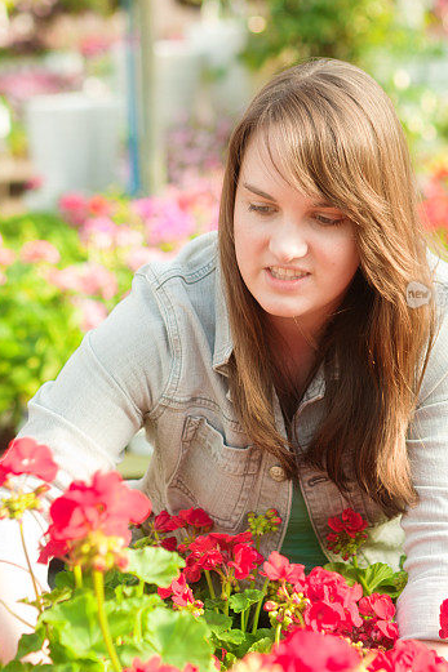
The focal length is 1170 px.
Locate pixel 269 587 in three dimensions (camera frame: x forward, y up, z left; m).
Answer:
(1.35, -0.29, -0.05)

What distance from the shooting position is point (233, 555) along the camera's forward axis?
133cm

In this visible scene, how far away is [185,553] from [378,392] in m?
0.30

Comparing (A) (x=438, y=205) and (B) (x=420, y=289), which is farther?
(A) (x=438, y=205)

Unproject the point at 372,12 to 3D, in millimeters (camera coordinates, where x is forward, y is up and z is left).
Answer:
(6614, 1862, -852)

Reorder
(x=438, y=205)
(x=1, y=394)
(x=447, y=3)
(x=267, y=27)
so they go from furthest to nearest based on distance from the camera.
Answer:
(x=447, y=3), (x=267, y=27), (x=438, y=205), (x=1, y=394)

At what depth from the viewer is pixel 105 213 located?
176 inches

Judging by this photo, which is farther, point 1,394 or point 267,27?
point 267,27

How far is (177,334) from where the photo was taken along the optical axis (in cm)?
142

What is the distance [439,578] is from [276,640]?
0.67 ft

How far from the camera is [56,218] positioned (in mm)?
4998

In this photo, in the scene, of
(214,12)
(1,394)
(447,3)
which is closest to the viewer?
(1,394)

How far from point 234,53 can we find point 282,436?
6.09 metres

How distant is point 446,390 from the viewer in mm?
1379

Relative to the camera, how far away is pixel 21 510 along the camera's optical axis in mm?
980

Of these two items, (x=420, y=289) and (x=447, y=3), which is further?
(x=447, y=3)

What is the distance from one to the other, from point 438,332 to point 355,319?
10cm

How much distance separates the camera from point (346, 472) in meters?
1.44

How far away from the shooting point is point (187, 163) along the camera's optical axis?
661 centimetres

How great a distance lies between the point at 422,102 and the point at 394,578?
647 centimetres

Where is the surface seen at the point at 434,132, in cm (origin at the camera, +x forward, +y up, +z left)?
(731, 129, -133)

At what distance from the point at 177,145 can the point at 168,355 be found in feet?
17.7

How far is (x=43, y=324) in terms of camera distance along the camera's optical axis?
2939 mm
